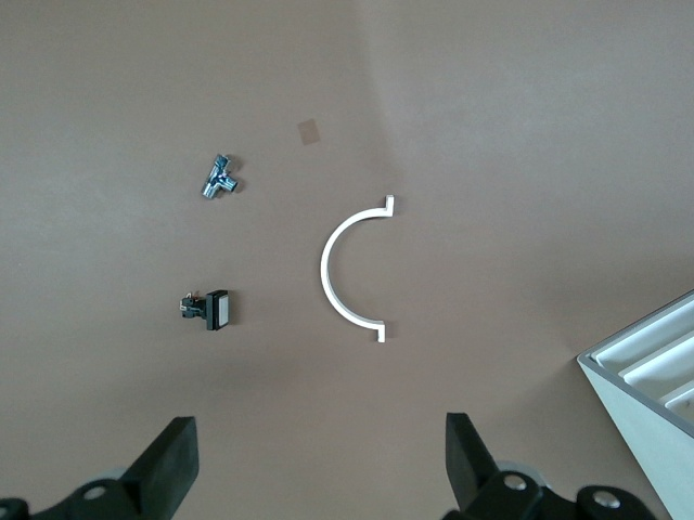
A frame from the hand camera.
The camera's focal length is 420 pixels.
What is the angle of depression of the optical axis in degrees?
Approx. 83 degrees
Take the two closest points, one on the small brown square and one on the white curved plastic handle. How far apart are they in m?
Approx. 0.107 meters
